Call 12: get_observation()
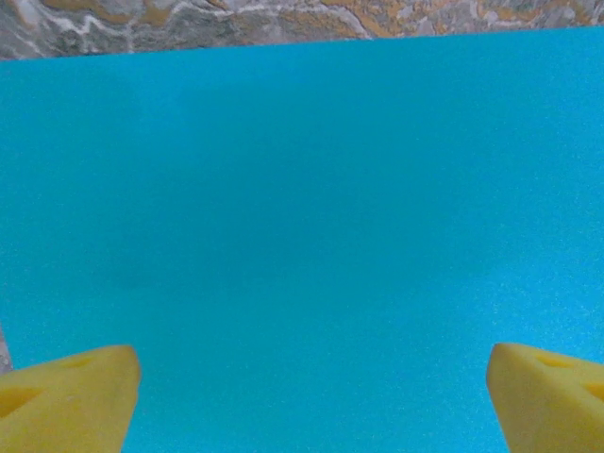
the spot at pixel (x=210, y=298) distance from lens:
11.2 cm
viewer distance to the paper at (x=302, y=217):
10.6 cm
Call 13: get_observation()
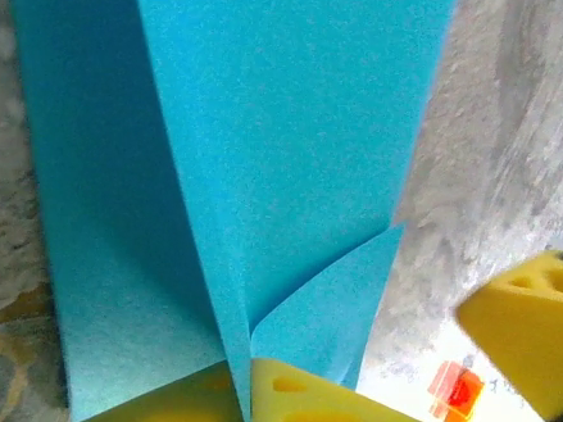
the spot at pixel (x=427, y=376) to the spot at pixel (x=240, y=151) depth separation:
24.0 cm
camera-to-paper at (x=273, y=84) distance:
8.0 cm
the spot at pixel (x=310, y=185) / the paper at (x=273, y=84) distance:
2.7 cm
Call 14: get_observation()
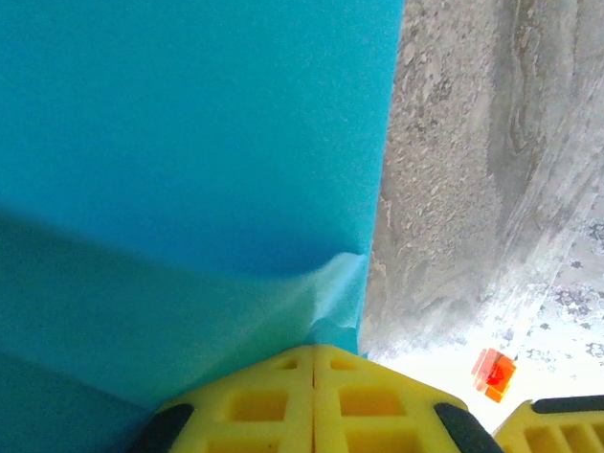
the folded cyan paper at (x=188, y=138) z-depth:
4.8 cm
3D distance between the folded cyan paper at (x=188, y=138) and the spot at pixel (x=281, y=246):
2.7 cm
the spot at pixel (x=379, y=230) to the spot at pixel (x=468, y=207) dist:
6.0 cm
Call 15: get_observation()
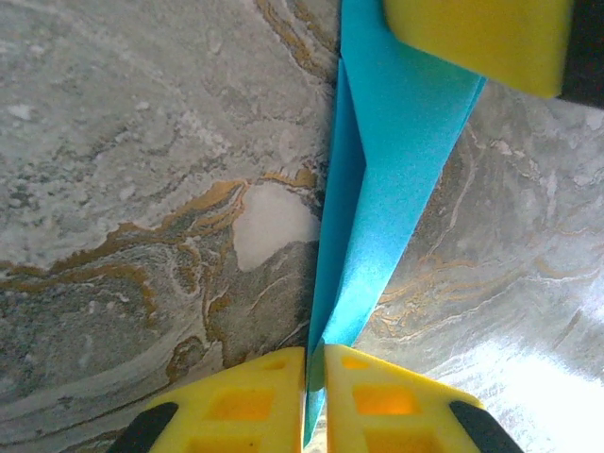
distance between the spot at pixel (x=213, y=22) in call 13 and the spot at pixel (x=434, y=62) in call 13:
7.7 cm
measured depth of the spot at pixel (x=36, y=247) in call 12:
10.4 cm
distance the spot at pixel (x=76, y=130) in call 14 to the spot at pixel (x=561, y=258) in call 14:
55.2 cm
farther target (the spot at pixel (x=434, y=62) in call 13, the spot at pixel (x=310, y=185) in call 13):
the spot at pixel (x=434, y=62) in call 13
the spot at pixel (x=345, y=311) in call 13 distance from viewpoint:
14.2 cm
